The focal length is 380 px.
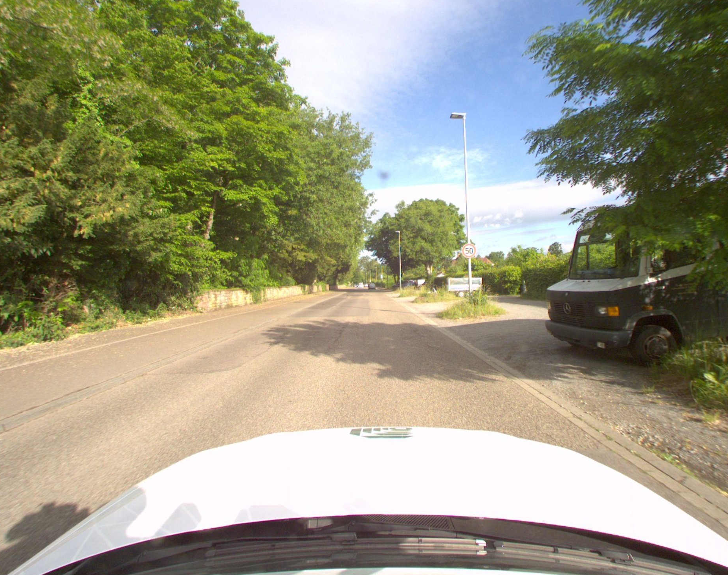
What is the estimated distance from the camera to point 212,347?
8.28 meters

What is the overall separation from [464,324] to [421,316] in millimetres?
3783

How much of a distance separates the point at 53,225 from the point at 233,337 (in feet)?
18.9

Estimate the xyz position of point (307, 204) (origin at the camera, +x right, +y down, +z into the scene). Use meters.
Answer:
(-4.33, -6.46, 29.89)

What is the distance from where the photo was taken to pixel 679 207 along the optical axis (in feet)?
15.4

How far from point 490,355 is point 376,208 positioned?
1497 inches

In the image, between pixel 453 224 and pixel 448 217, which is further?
pixel 453 224

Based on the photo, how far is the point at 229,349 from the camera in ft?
25.8

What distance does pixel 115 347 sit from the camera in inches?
305

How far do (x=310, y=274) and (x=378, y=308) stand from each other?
38979 mm

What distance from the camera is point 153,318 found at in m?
13.7

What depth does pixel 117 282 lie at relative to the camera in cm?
1453

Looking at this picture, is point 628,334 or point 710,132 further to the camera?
point 628,334

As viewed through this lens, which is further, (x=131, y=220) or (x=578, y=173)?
(x=131, y=220)

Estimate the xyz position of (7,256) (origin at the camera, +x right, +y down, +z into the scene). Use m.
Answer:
(-8.95, -0.77, 9.89)

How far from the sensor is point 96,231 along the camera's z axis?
1320 centimetres

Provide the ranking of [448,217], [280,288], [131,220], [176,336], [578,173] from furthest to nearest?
[448,217] → [280,288] → [131,220] → [176,336] → [578,173]

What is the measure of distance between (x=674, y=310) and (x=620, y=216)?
2.60 metres

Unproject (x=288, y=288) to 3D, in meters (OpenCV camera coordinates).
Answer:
(-8.09, 0.07, 41.89)

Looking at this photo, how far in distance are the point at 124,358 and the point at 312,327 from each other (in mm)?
5528

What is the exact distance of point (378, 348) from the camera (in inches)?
305

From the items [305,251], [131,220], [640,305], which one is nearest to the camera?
[640,305]

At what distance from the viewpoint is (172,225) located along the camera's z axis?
476 inches
